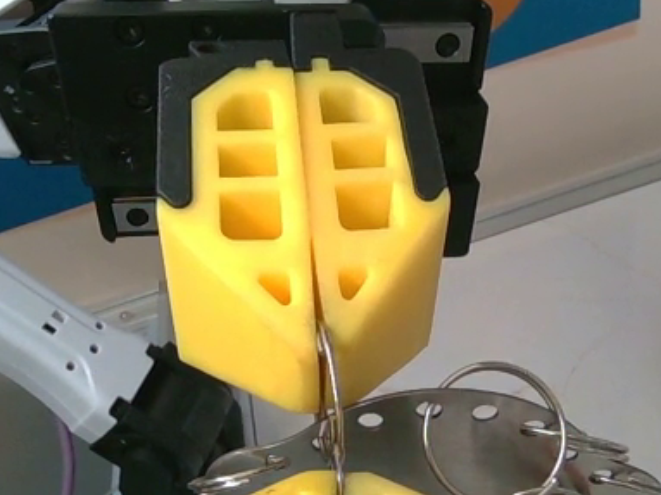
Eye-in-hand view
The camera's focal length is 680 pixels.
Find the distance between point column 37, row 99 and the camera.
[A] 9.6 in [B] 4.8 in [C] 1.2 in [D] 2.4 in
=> [A]
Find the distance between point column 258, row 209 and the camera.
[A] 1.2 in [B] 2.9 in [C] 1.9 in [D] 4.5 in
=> [D]
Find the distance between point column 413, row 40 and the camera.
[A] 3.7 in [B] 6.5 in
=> [B]
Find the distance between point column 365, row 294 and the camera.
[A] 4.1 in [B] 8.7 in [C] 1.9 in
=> [A]
